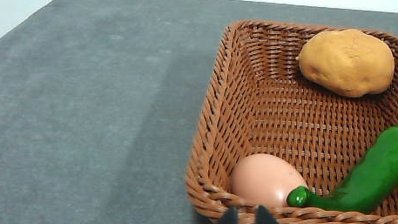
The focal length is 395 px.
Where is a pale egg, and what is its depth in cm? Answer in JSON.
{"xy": [267, 178], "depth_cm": 24.1}
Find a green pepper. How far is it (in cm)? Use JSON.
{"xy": [371, 170], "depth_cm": 27.5}
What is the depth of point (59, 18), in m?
0.56
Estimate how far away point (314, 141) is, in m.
0.34
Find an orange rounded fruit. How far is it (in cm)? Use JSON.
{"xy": [346, 62], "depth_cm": 37.4}
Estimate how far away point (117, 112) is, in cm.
37.6
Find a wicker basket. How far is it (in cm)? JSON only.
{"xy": [224, 114], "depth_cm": 28.9}
